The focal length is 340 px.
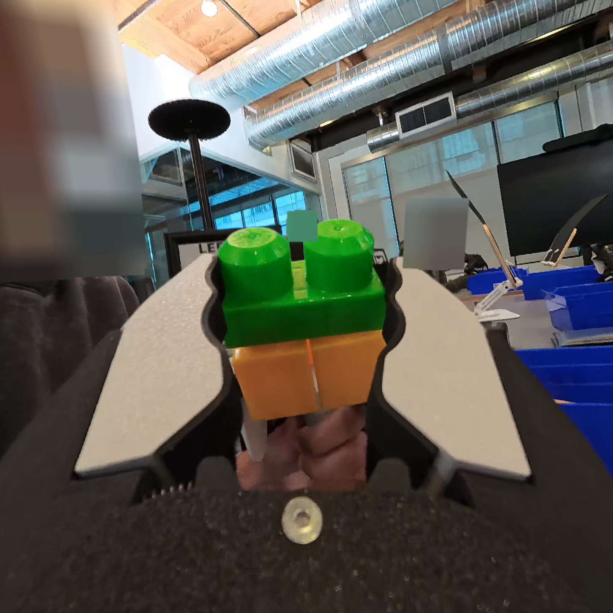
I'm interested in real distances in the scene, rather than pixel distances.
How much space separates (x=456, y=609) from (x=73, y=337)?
0.40 metres

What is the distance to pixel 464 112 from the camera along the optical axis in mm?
3890

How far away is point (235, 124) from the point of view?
3.59 m

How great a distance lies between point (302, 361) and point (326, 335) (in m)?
0.01

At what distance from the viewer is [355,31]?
95.81 inches

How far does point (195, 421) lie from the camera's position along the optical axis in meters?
0.07

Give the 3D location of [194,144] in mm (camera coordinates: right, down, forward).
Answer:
(-584, -852, 1712)

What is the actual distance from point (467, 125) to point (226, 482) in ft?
18.24

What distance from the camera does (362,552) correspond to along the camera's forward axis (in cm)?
4.8

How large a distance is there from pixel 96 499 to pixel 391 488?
4.8 centimetres

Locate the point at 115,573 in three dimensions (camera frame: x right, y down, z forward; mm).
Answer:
(-25, 34, 46)

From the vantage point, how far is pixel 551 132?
4.16 metres

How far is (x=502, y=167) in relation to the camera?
3.40 m

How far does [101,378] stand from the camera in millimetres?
76

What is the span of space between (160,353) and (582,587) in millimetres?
85

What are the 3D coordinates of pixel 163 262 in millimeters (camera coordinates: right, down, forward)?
(-1845, -581, 4317)

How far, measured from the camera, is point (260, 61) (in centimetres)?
267.9

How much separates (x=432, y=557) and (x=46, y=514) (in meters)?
0.06
